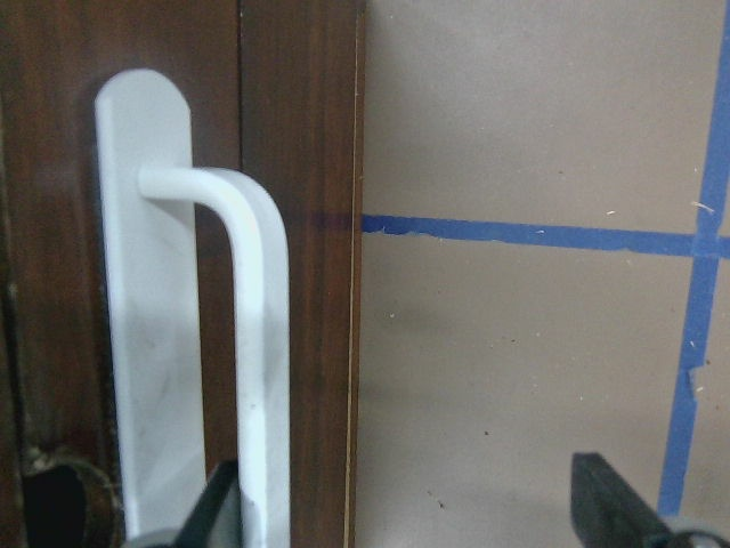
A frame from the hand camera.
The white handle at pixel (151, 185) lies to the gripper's left.
